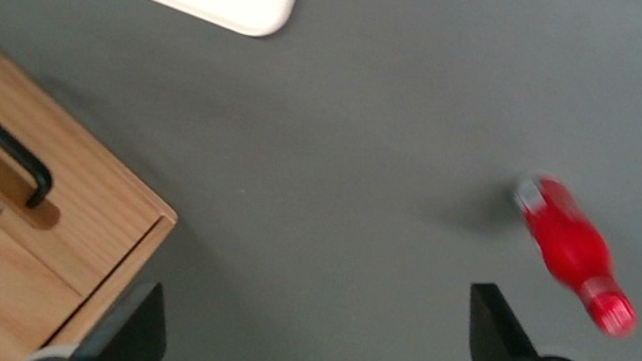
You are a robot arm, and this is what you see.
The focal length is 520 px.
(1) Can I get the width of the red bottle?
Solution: 2.0 inches
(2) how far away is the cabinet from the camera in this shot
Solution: 15.6 inches
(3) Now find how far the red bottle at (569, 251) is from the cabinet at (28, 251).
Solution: 16.5 inches
